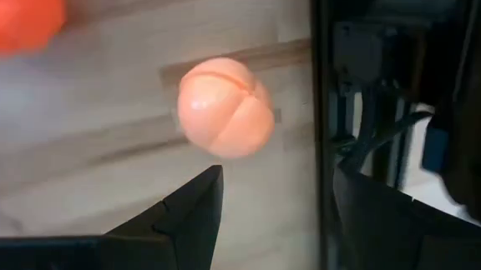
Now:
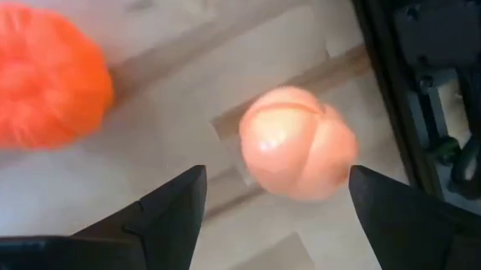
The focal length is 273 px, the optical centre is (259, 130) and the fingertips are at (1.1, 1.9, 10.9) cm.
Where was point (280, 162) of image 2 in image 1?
[205, 121]
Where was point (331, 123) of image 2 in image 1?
[256, 101]
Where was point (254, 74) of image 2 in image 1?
[205, 37]
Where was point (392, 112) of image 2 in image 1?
[316, 103]
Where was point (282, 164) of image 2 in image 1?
[207, 123]
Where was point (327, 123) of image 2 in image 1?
[252, 100]
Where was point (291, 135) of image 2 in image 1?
[219, 102]
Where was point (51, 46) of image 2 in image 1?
out of view
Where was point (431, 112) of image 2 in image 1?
[344, 112]
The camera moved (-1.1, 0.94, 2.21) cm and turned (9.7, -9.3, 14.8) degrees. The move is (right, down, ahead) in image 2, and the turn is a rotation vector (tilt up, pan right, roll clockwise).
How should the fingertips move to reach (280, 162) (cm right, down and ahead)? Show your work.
Same point in image 1: (205, 121)
Lens distortion: small
Corrected for the turn = (205, 121) rotated by (-9.7, 9.3, -14.8) degrees = (255, 175)
Parallax in x = 255 − 280 = -25 px
Pixels from centre = 255 − 259 = -4 px
Depth = (focal length × move right − pixels from centre × move ahead) / parallax = (273 × (-1.1) − (-4) × 2.21) / (-25) = (-300.3 − (-8.84)) / (-25) = -291.46 / (-25) = 11.7 cm
Right of the camera = (x − centre x) × depth / focal length = (280 − 259) × 11.7 / 273 = 0.9 cm
Down from the camera = (y − centre y) × depth / focal length = (162 − 130) × 11.7 / 273 = 1.4 cm
From the fingertips = (right, down, depth) − fingertips = (0.9, 1.4, 11.7) − (1.1, 1.9, 10.9) = (-0.2, -0.5, 0.8) cm
Between the fingers? maybe
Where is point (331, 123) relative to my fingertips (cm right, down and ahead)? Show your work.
Same point in image 1: (256, 101)
Lens distortion: small
Corrected for the turn = (256, 101) rotated by (-9.7, 9.3, -14.8) degrees = (299, 143)
Parallax in x = 299 − 331 = -32 px
Pixels from centre = 299 − 259 = 40 px
Depth = (focal length × move right − pixels from centre × move ahead) / parallax = (273 × (-1.1) − 40 × 2.21) / (-32) = (-300.3 − 88.4) / (-32) = -388.7 / (-32) = 12.1 cm
Right of the camera = (x − centre x) × depth / focal length = (331 − 259) × 12.1 / 273 = 3.2 cm
Down from the camera = (y − centre y) × depth / focal length = (123 − 130) × 12.1 / 273 = -0.3 cm
From the fingertips = (right, down, depth) − fingertips = (3.2, -0.3, 12.1) − (1.1, 1.9, 10.9) = (2.1, -2.2, 1.2) cm
Between the fingers? no
